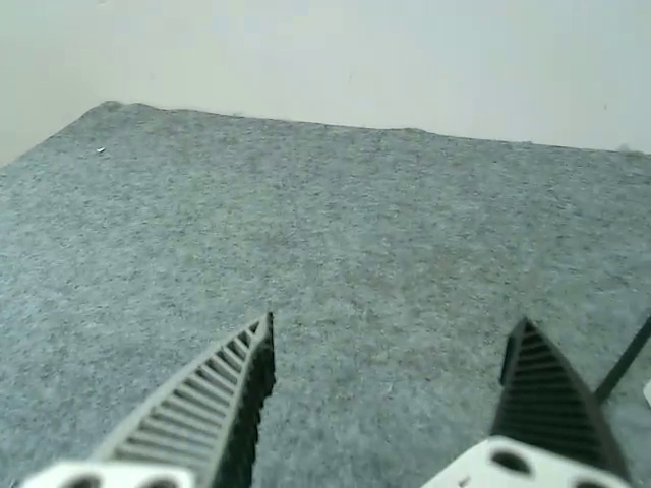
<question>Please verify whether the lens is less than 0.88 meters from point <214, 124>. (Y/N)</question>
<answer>Y.</answer>
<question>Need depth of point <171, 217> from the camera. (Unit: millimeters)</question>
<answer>366 millimeters.</answer>
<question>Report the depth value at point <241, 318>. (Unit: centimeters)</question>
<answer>28.1 centimeters.</answer>
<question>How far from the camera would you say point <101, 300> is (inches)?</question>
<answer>11.8 inches.</answer>
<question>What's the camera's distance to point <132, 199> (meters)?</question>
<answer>0.388 meters.</answer>
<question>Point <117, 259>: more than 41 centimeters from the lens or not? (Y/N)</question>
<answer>N.</answer>
